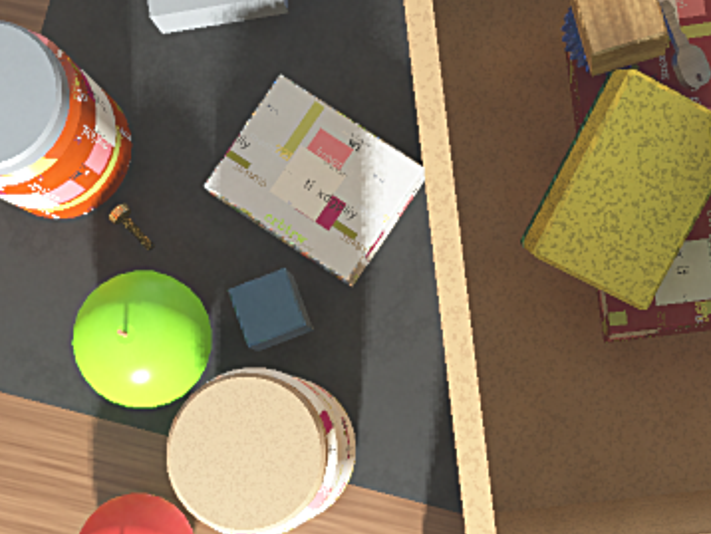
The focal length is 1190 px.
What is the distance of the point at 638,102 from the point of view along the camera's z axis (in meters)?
0.510

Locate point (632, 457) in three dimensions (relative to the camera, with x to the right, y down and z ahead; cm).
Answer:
(14.3, 9.9, 61.2)

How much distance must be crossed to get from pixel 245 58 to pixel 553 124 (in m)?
0.172

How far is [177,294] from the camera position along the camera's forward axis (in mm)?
598

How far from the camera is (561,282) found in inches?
24.71

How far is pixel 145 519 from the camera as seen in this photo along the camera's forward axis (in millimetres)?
585

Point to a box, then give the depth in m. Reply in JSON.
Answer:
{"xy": [316, 179], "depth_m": 0.622}

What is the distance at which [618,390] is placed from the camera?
2.025 ft

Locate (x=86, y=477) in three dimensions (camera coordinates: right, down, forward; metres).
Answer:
(-0.144, 0.113, 0.640)

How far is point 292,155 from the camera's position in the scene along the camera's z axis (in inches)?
24.60

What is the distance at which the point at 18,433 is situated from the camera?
0.646 m

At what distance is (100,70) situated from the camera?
0.670 metres
